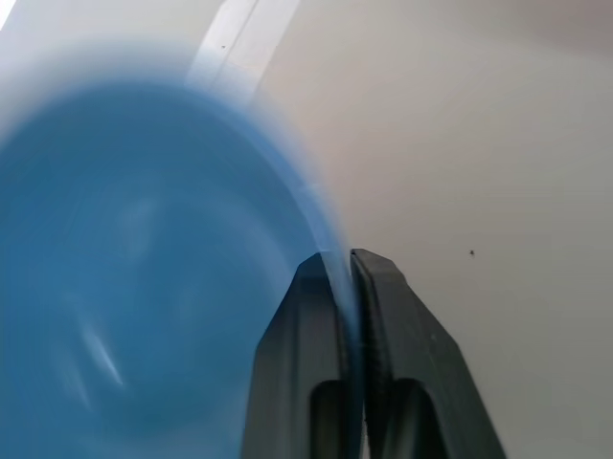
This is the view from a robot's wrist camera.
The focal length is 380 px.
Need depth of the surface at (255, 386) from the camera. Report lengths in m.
0.059
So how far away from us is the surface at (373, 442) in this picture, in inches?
2.6
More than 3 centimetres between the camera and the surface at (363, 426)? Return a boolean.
True
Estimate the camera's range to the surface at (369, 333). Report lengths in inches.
2.7
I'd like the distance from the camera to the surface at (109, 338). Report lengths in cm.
13.1
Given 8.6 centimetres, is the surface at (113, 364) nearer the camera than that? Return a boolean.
False
